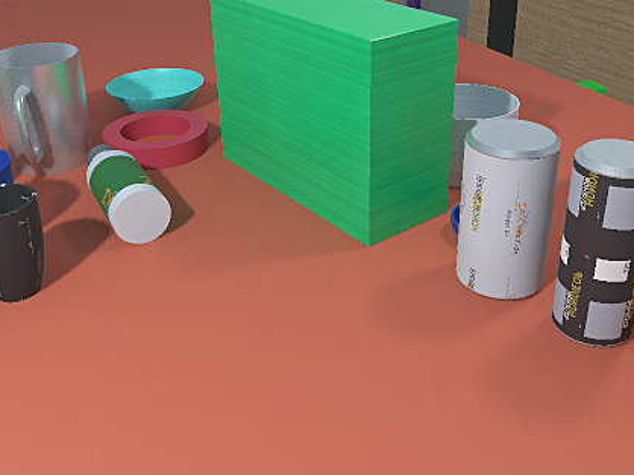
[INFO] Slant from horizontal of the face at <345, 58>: 90°
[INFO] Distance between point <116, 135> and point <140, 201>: 195 mm
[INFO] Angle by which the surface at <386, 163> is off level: 90°
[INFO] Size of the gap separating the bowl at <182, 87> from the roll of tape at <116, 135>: 10 mm
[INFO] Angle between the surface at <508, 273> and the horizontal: 90°
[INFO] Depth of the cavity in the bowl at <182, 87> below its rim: 34 mm
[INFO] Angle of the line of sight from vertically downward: 59°
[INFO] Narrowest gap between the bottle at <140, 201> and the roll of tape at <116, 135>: 19 mm
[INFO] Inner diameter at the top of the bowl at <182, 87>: 116 mm
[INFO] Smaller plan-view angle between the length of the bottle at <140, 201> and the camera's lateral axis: 61°
